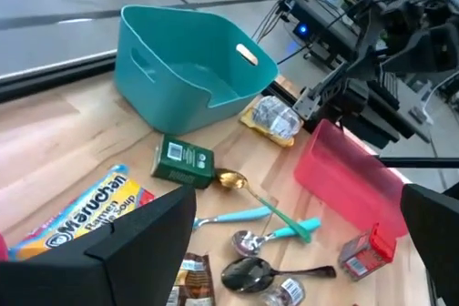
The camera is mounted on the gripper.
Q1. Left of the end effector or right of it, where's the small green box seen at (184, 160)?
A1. Left.

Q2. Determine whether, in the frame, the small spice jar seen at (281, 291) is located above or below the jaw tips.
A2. Below.

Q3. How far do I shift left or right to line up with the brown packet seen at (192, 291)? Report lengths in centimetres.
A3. Left 9 centimetres.

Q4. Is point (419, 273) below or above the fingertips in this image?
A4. Below.

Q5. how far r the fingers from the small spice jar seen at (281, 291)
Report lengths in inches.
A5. 11 inches.

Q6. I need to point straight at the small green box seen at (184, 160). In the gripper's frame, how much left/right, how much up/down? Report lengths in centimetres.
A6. Left 14 centimetres, then down 11 centimetres.

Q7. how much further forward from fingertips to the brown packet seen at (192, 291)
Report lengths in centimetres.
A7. 14 centimetres.

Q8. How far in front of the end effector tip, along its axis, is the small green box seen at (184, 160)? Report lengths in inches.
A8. 11 inches.

